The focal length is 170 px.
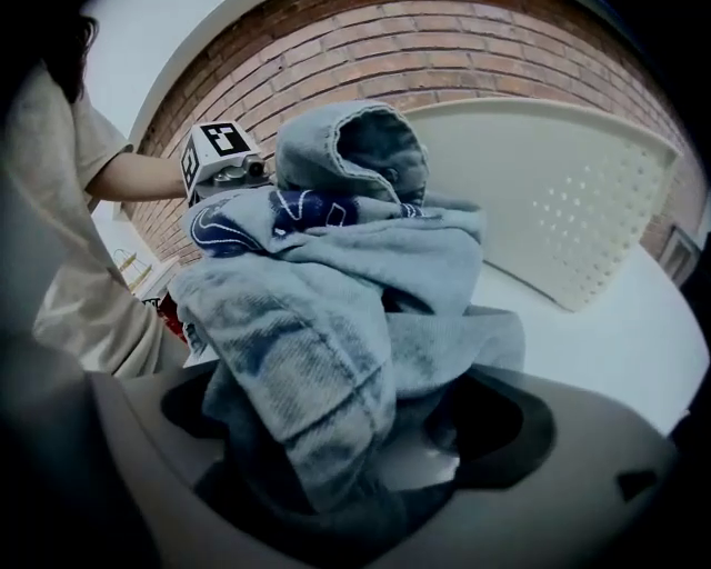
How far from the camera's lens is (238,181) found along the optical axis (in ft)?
0.52

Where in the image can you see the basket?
(554, 200)

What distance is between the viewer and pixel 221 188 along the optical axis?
0.15 metres
